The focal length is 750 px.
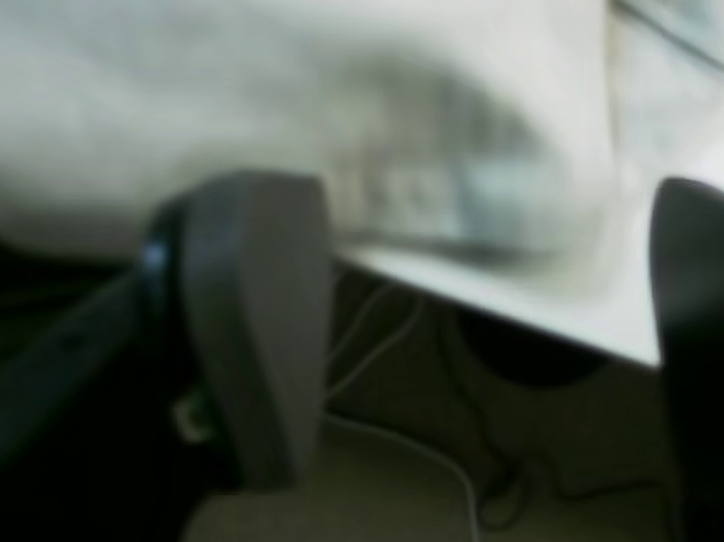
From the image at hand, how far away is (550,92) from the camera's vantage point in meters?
0.152

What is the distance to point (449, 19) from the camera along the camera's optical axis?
152 mm

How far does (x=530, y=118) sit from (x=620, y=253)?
3.8cm

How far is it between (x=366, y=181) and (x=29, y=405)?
95mm

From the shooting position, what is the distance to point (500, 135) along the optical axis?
15.4cm

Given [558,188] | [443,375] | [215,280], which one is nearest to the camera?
[215,280]

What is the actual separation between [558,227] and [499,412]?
2.354ft

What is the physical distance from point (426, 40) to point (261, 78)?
0.111 feet

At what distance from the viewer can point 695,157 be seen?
0.163 m

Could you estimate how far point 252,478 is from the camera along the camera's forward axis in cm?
9.5

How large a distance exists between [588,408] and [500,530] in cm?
17.5

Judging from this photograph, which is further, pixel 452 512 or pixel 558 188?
pixel 452 512

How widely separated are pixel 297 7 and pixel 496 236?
0.201 feet

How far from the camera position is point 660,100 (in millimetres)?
161

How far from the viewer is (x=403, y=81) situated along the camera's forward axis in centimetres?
15.3

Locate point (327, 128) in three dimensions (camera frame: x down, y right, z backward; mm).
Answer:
(-29, -6, -157)

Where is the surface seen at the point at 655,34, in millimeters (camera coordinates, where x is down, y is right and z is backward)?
(-52, 65, -159)

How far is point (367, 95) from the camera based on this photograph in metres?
0.155

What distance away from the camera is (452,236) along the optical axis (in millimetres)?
162

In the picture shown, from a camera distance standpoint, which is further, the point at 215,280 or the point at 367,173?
the point at 367,173

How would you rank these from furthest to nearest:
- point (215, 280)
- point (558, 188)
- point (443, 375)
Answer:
point (443, 375), point (558, 188), point (215, 280)

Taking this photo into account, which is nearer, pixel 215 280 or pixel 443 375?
pixel 215 280

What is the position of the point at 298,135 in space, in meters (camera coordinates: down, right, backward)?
(-0.028, -0.012, -0.158)
